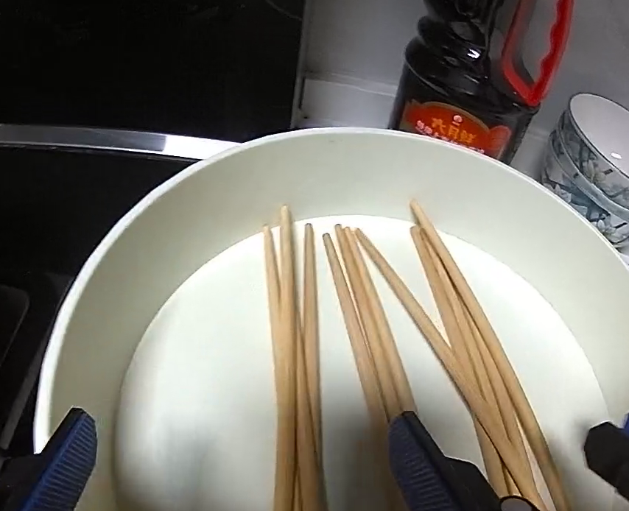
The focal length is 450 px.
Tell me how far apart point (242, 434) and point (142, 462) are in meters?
0.045

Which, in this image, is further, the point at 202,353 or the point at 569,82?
the point at 569,82

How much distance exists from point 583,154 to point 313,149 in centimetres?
21.2

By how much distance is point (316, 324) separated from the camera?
22.2 cm

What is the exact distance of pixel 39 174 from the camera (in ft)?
0.998

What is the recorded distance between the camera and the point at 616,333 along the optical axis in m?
0.219

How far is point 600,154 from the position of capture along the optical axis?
0.277 metres

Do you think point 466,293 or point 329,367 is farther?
point 466,293

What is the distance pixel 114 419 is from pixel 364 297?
138 mm

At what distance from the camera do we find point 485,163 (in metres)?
0.248

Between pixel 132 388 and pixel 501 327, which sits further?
pixel 501 327

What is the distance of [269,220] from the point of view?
0.252 m

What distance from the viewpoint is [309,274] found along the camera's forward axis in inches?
9.43

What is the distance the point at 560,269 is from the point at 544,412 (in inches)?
3.41

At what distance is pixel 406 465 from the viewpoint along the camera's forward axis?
0.326 feet

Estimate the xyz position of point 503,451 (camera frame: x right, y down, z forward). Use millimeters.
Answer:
(93, 89, 187)

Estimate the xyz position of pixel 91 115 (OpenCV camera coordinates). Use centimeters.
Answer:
(-17.6, -11.8, 32.4)
